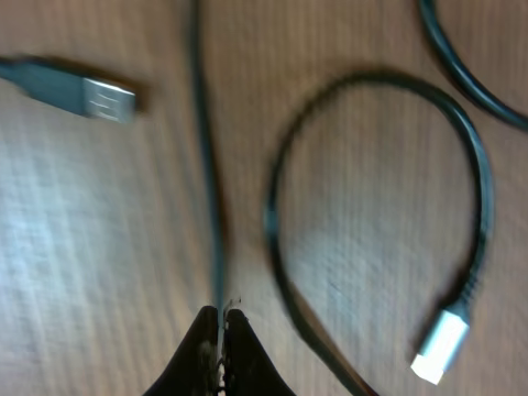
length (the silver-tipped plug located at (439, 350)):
3.3 centimeters
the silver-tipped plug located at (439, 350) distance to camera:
13.9 centimeters
